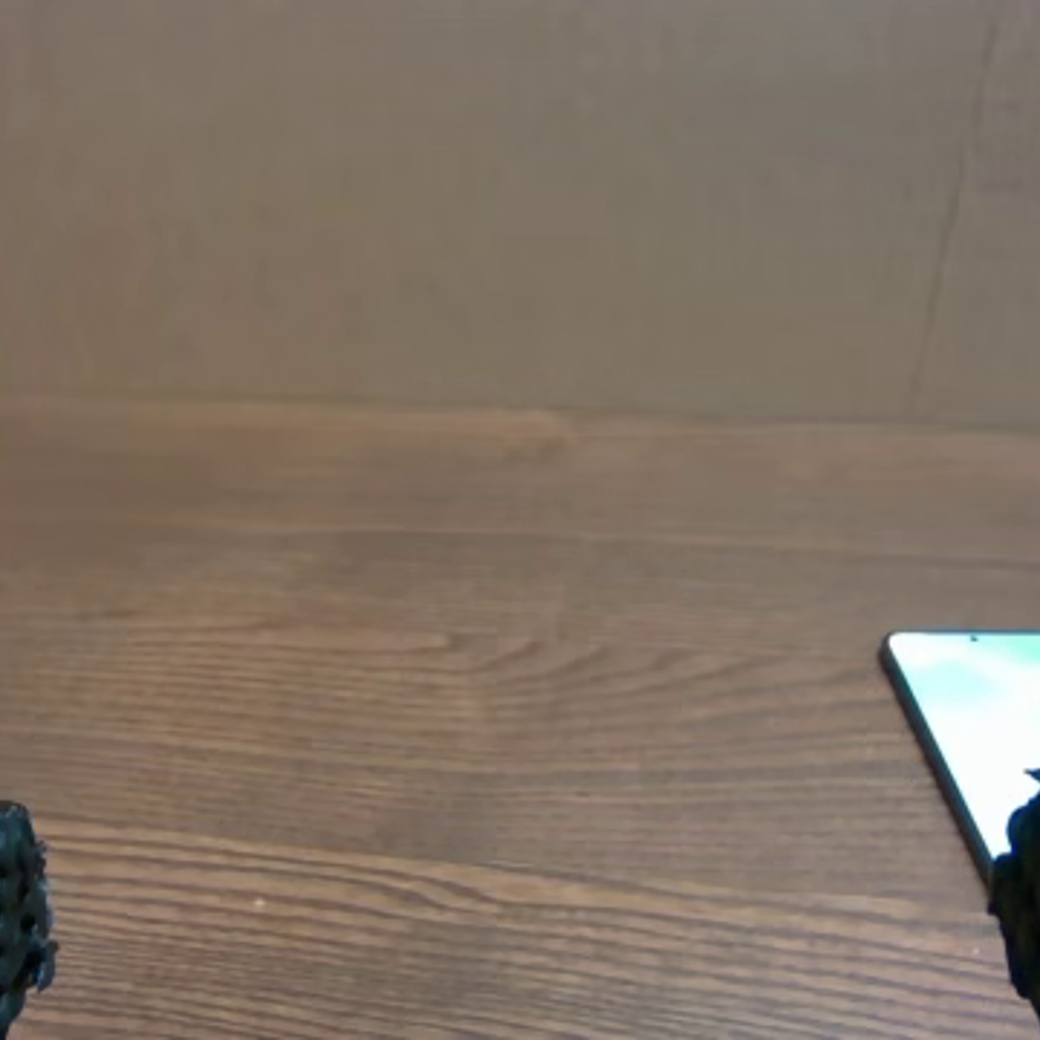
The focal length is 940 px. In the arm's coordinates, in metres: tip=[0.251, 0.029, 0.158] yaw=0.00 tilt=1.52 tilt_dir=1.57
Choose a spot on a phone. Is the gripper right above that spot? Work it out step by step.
Phone: at (1012, 712)
Going straight down, the gripper lands: below the picture
Offset right in the picture: about 0.194 m
Offset up in the picture: about 0.203 m
Picture right, in the arm's axes = (cos(yaw), sin(yaw)) = (cos(0.00), sin(0.00)) = (1.000, 0.000)
Picture up, in the arm's axes = (-sin(yaw), cos(yaw)) = (0.000, 1.000)
Move = offset right * picture right + offset up * picture up = 0.194 * (1.000, 0.000) + 0.203 * (0.000, 1.000) = (0.194, 0.203) m
Goal = tip + move = (0.251, 0.029) + (0.194, 0.203) = (0.445, 0.232) m
Distance to move = sqrt(0.194^2 + 0.203^2) = 0.281 m
Lined up (within 0.02 m)? 0.281 >= 0.02, so no
